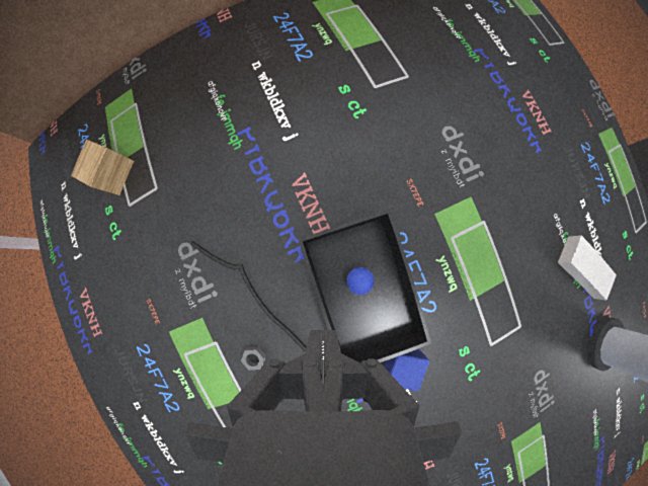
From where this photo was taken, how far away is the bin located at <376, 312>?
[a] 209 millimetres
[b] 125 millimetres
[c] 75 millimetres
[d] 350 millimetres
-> [d]
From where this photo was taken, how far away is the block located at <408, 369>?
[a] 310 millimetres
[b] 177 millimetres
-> [a]
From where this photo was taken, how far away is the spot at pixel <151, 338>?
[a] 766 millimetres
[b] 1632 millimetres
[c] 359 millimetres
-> [c]
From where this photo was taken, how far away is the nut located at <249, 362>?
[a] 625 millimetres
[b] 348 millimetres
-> [b]
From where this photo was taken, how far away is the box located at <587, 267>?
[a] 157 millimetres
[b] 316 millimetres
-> [b]
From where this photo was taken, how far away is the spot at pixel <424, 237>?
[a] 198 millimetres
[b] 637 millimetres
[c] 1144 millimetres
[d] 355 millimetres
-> [d]
